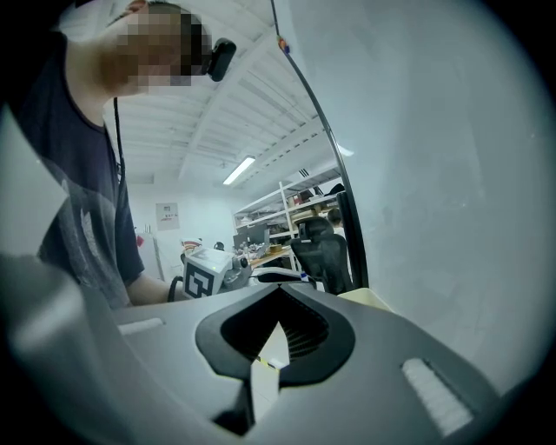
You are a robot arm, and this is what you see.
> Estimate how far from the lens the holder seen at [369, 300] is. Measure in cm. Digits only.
16.2
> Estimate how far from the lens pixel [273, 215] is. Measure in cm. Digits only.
258.8
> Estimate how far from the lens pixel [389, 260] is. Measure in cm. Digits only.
12.6
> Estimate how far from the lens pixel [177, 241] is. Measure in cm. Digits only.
225.8
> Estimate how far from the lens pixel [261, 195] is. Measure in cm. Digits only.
398.4
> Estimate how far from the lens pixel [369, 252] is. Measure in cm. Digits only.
17.1
